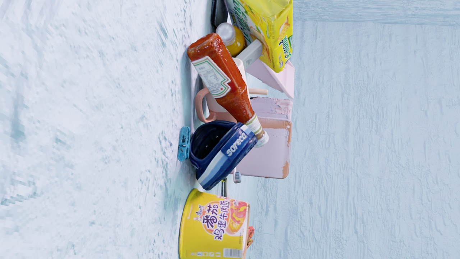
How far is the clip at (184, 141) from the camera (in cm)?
51.5
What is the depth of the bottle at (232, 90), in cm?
54.0
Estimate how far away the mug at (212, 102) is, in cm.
60.7
